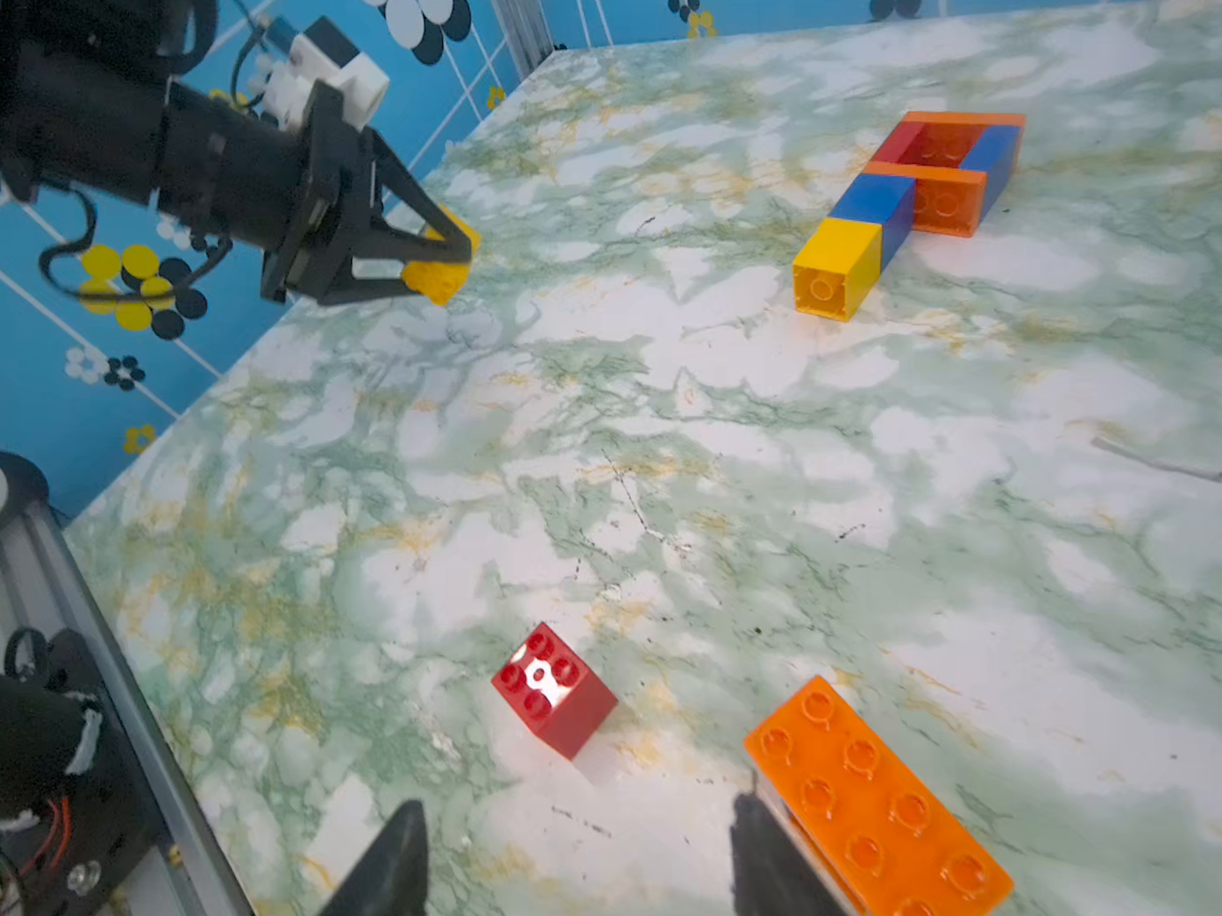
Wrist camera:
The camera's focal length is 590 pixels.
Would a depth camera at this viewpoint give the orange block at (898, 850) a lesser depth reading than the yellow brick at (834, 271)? Yes.
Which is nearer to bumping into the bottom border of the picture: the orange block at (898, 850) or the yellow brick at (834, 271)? The orange block.
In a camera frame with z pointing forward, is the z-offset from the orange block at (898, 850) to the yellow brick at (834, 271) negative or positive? Positive.
